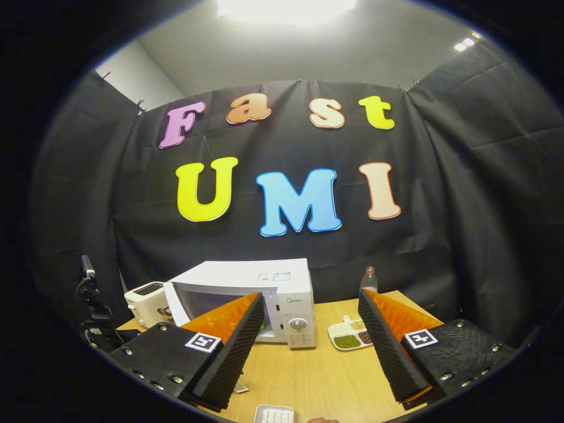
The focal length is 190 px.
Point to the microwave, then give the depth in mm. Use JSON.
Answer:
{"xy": [283, 282], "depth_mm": 443}

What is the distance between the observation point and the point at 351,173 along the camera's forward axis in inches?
30.43

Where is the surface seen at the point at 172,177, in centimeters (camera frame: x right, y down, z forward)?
(-54.3, -18.9, 79.9)

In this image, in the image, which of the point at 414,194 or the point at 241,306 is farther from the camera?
the point at 414,194

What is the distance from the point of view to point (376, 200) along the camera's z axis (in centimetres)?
75.4

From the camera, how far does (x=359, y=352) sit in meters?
0.33

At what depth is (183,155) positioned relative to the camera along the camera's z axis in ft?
2.65

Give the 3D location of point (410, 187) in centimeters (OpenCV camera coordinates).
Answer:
(60.4, -13.8, 73.7)

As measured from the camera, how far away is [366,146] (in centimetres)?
77.5

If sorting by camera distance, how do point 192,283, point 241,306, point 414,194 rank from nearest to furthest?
1. point 241,306
2. point 192,283
3. point 414,194

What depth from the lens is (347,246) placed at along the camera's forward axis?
2.457 feet

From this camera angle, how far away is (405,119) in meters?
0.76

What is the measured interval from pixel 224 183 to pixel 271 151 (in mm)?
260

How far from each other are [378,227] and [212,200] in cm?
74.3

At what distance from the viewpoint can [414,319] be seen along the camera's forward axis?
7.5cm

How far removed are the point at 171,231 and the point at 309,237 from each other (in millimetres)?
645

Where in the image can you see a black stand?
(91, 311)

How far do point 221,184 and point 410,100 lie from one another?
1.20 meters

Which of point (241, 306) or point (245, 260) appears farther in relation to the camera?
point (245, 260)
